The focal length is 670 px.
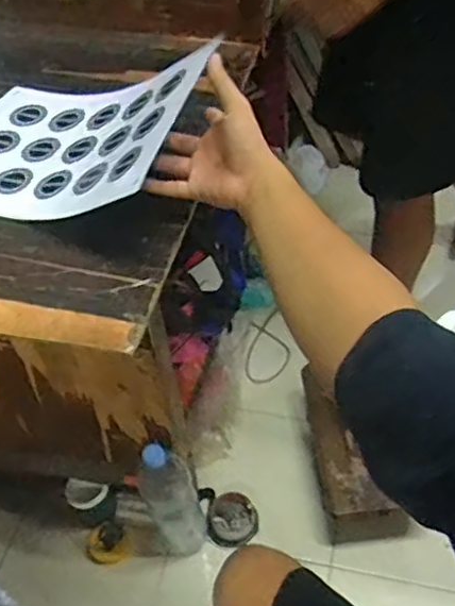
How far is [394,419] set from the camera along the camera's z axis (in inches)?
17.17

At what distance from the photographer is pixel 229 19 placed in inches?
35.40

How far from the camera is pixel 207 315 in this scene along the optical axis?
3.774ft

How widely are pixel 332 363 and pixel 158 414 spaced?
1.873ft

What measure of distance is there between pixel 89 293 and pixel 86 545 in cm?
80.4

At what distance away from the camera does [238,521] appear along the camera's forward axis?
1.27 m

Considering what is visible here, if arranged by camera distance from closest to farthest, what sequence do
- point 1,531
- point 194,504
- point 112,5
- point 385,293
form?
point 385,293 < point 112,5 < point 194,504 < point 1,531

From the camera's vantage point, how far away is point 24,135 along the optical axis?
798 millimetres

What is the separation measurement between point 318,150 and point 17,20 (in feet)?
3.68

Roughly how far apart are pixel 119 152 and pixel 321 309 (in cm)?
29.0

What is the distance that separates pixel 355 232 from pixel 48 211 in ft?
4.66

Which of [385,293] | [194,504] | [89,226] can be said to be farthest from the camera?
[194,504]

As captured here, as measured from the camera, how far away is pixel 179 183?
0.66 m

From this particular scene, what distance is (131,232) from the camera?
0.76 m

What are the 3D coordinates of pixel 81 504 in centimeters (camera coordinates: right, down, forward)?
(-26.6, 36.7, 121.9)

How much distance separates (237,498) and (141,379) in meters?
0.46

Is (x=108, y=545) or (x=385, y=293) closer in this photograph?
(x=385, y=293)

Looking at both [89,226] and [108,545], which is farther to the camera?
[108,545]

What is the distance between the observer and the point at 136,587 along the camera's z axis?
48.51 inches

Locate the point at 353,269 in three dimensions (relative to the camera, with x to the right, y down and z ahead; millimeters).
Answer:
(94, -24, 500)

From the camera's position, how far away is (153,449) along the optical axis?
40.78 inches

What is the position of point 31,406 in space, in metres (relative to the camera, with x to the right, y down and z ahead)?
(-0.323, 0.172, 1.118)

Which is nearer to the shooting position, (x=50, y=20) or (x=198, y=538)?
(x=50, y=20)
